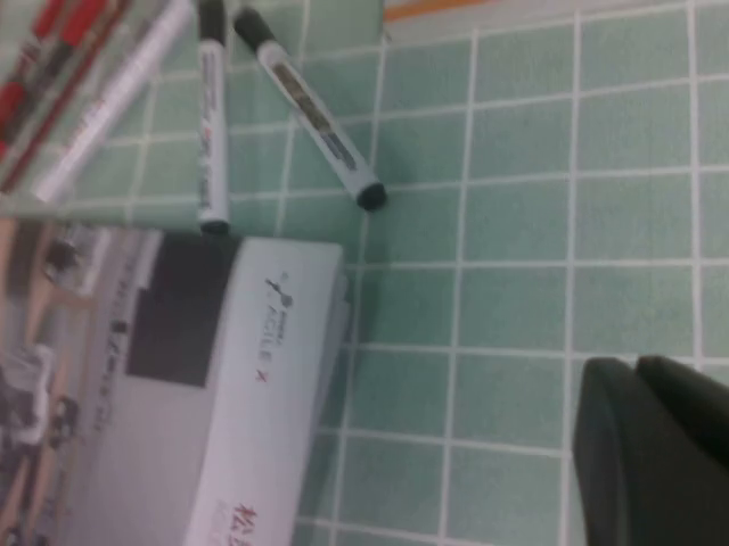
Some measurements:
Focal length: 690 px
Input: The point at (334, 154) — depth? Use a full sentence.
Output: The camera is separated from the point at (334, 154) by 333 mm.
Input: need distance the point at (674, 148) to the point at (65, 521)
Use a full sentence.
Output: The segment joining the point at (674, 148) and the point at (65, 521) has a length of 326 mm.
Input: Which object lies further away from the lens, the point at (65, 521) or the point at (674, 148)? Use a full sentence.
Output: In this photo, of the point at (65, 521) and the point at (674, 148), the more distant one is the point at (65, 521).
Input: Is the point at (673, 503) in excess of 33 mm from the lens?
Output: Yes
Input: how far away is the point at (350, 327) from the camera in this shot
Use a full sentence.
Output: The distance from the camera to the point at (350, 327) is 322 mm.
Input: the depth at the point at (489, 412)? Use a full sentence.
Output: The point at (489, 412) appears at a camera distance of 289 mm.
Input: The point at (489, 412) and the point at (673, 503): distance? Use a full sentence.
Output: The distance from the point at (489, 412) to the point at (673, 503) is 221 mm.
